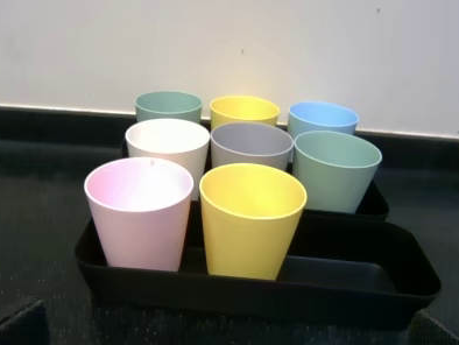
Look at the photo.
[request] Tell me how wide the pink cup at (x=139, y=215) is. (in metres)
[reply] 0.066 m.
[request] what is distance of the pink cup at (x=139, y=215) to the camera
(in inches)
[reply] 9.5 in.
